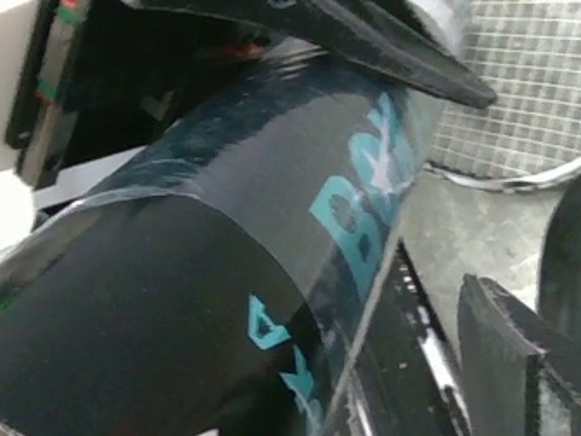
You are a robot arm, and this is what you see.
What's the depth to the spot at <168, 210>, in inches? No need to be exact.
5 in
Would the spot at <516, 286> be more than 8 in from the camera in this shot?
yes
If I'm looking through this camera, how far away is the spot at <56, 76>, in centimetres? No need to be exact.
20 cm
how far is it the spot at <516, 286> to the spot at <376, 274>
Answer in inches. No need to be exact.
10 in
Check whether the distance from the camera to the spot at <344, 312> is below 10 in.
yes
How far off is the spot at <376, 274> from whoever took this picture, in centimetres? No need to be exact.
16 cm
